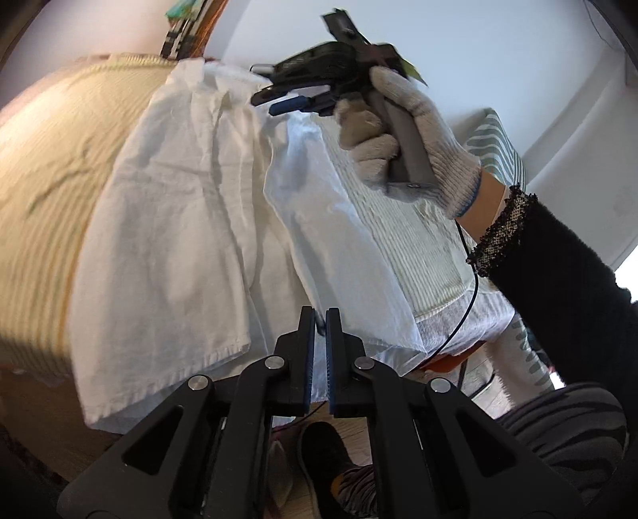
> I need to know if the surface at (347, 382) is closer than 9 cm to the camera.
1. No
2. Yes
2
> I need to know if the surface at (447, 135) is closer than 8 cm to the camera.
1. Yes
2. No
2
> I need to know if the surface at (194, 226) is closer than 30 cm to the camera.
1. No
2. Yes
2
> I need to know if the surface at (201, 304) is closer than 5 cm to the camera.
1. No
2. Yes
1
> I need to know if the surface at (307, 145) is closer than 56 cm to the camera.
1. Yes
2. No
1
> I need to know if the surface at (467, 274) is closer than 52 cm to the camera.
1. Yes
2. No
1
